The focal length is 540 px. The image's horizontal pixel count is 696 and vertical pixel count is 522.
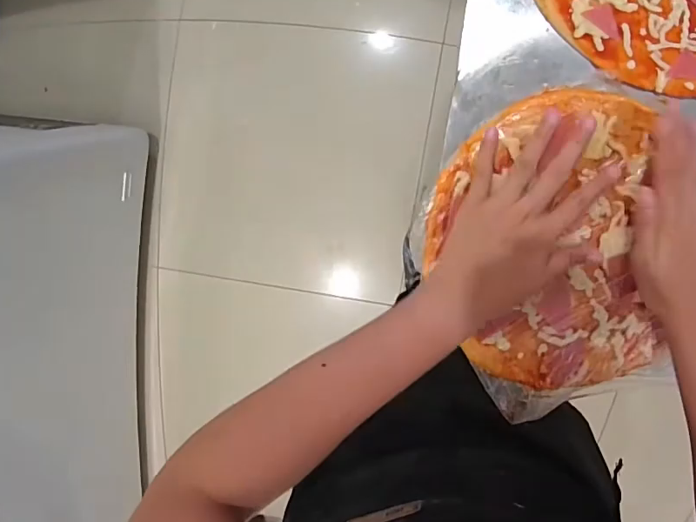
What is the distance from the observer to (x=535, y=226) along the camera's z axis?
1.183ft

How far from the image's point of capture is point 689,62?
1.127 ft

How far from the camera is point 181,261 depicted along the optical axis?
4.301 feet

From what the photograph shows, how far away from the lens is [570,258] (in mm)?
370

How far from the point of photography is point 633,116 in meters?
0.362

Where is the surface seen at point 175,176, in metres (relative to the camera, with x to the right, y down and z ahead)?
(-0.423, -0.208, 1.249)

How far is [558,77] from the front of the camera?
0.373 meters

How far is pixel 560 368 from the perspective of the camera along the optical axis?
0.422m

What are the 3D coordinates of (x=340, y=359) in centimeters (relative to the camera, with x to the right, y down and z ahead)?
(-0.5, 6.2, 33.5)

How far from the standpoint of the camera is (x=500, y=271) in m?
0.362

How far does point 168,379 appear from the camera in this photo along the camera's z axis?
140.7cm
